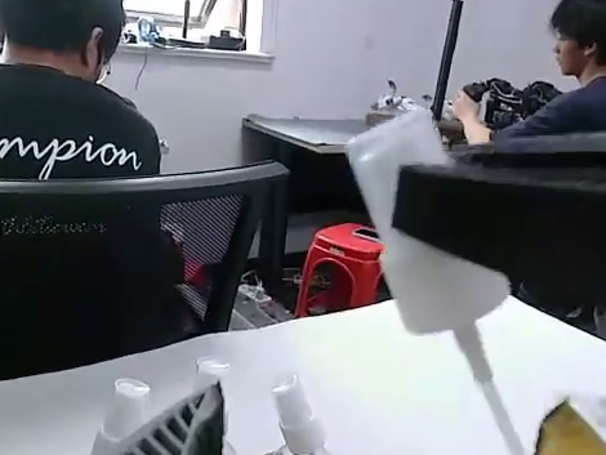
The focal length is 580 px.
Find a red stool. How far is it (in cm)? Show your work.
Pixel: (351, 248)
Edge pixels: (305, 266), (380, 280)
Size in pixels = √((380 − 305)² + (280 − 266)²) = 76 px
Actual size ≈ 26.2 cm
Distance = focal length × actual size / size in pixels = 580 × 26.2 / 76 = 199.9 cm
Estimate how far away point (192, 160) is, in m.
2.245
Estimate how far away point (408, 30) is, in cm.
256.5
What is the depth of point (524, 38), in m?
2.850
